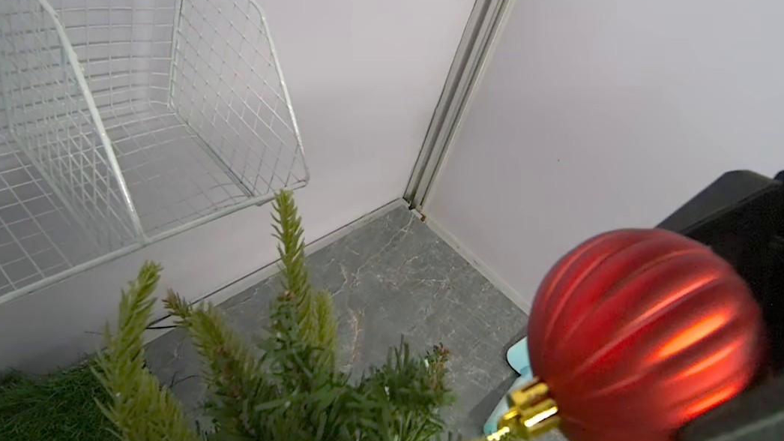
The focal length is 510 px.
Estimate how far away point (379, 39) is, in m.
0.580
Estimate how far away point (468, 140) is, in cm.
79.1
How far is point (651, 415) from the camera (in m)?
0.102
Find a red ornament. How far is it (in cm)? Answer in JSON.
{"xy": [647, 322], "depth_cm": 10.5}
